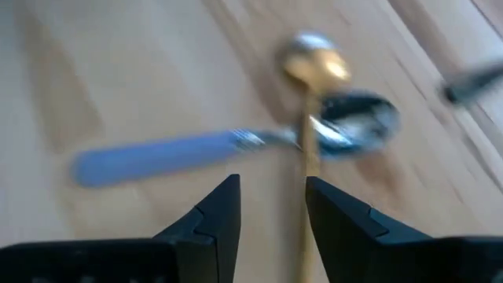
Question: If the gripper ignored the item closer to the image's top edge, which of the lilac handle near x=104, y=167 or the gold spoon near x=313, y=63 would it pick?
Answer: the lilac handle

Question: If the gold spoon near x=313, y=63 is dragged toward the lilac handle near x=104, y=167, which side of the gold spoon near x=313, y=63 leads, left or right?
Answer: left

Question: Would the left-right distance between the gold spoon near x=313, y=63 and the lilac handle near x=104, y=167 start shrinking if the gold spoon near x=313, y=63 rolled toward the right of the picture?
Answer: no

